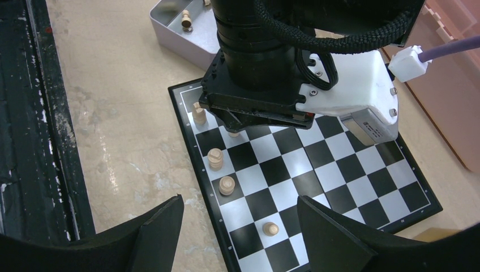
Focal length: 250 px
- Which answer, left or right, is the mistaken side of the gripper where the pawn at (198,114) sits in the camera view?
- right
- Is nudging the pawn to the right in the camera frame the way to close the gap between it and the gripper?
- yes
